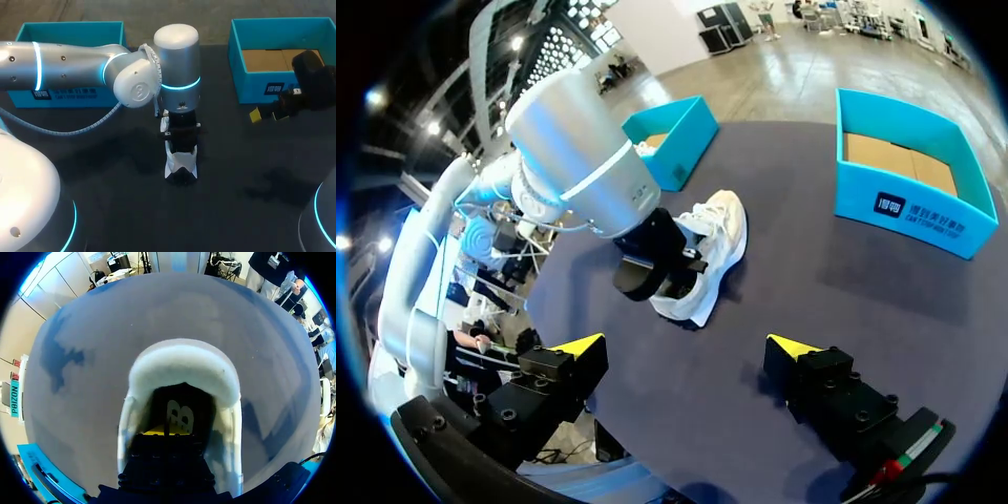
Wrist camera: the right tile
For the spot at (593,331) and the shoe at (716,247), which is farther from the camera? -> The spot at (593,331)
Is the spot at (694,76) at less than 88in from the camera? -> No
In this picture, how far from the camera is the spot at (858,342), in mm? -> Around 258mm
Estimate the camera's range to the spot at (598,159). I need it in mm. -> Around 182mm
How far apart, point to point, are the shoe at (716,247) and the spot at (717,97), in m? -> Around 3.047m
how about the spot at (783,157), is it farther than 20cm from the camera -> Yes
